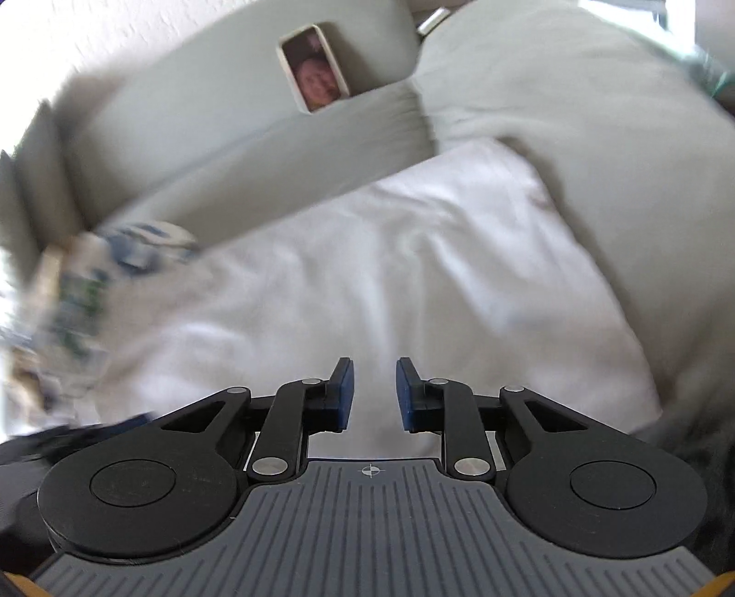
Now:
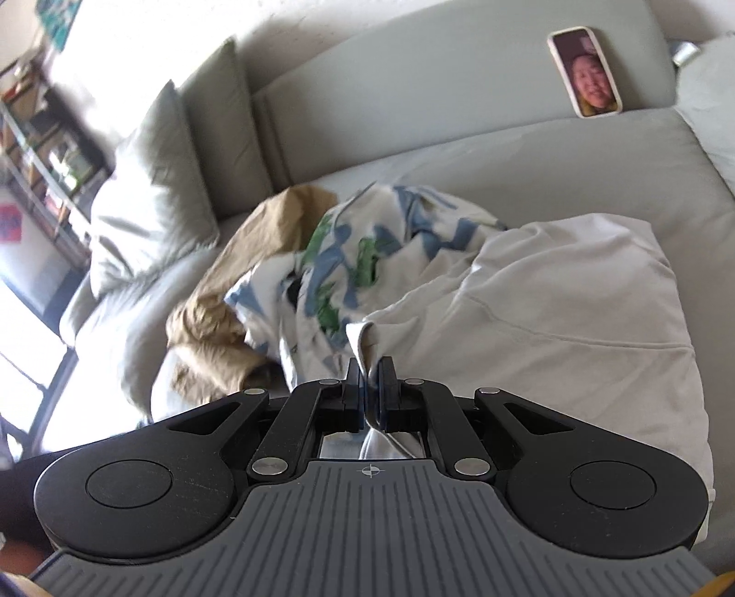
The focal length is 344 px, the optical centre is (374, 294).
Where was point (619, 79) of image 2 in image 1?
[348, 67]
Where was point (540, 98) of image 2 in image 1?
[272, 107]
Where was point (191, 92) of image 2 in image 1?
[18, 157]
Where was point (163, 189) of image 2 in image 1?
[5, 253]
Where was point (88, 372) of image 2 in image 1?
out of view
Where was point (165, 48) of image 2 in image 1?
[6, 108]
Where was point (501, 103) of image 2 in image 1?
[239, 121]
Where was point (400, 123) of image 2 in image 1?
[165, 159]
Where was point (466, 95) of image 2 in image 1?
[211, 121]
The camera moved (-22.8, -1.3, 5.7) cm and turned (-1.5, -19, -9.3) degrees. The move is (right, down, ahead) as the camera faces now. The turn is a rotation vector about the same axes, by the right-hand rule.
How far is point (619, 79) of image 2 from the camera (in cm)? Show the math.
In image 1: (348, 67)
Lens distortion: too large to triangulate
Estimated depth ≈ 36.1 cm
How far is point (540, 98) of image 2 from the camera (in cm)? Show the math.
In image 1: (272, 107)
Lens distortion: too large to triangulate
Estimated depth ≈ 45.8 cm
